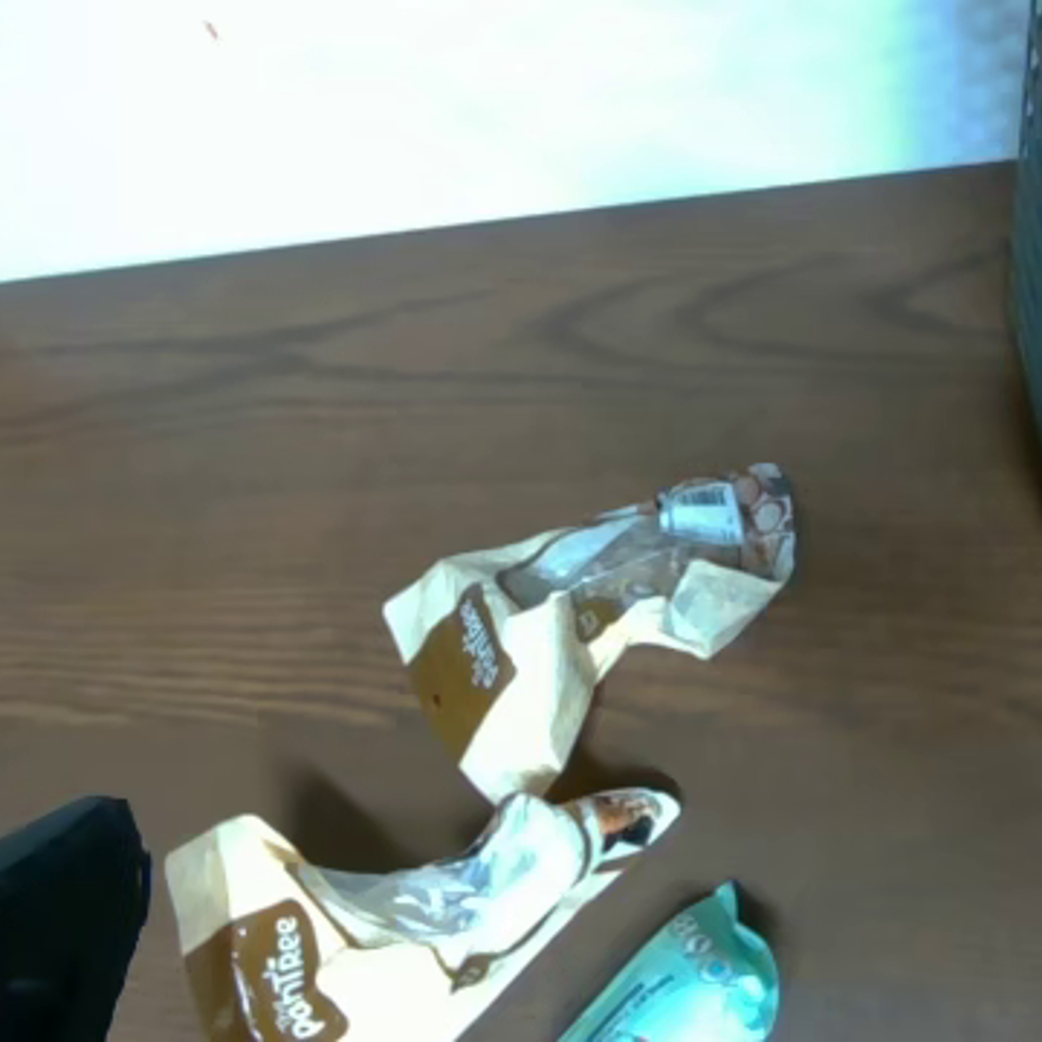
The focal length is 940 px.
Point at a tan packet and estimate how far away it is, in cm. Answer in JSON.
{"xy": [519, 617], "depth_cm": 43.8}
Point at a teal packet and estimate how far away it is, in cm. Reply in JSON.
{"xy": [693, 994], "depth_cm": 35.8}
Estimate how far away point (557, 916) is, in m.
0.42
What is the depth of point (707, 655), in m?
0.45
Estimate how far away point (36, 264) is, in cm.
72.0
